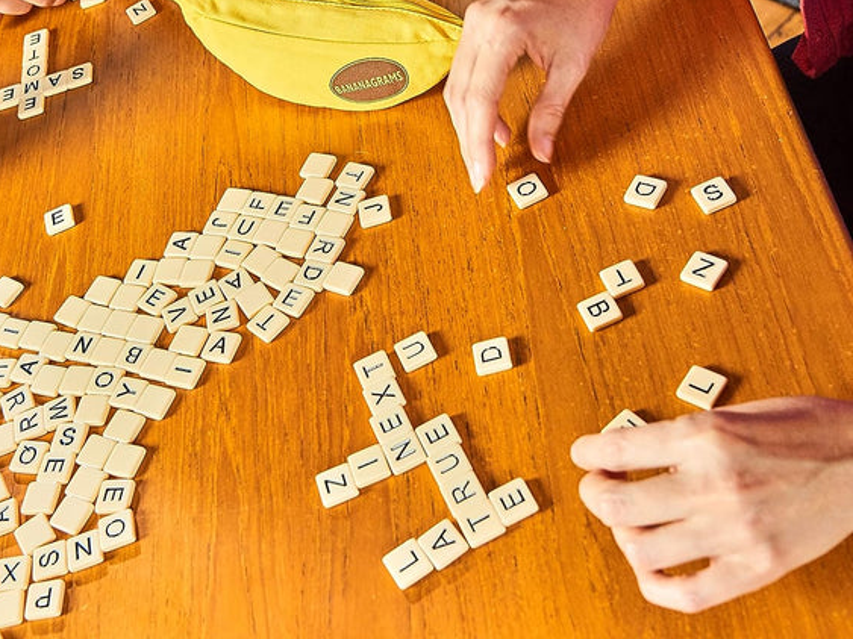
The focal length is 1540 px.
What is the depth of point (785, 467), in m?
0.772
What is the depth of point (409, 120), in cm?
99.6
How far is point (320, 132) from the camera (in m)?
1.009
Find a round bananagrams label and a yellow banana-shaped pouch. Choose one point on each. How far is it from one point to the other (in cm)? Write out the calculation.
Round bananagrams label: at (370, 81), depth ≈ 98.3 cm
Yellow banana-shaped pouch: at (308, 32), depth ≈ 97.6 cm
Difference across the image ≈ 5.0 cm
Depth difference = 98.3 - 97.6 = 0.7 cm
Straight-line distance = √(difference across the image² + depth difference²) = √(5.0² + 0.7²) = 5.0 cm
